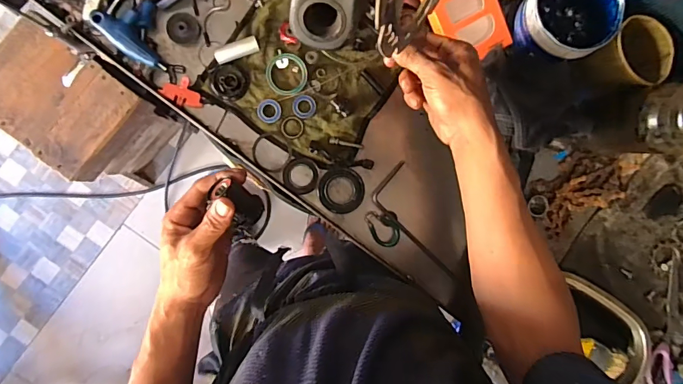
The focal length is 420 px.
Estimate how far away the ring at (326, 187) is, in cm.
55.2
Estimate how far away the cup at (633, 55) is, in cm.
52.8
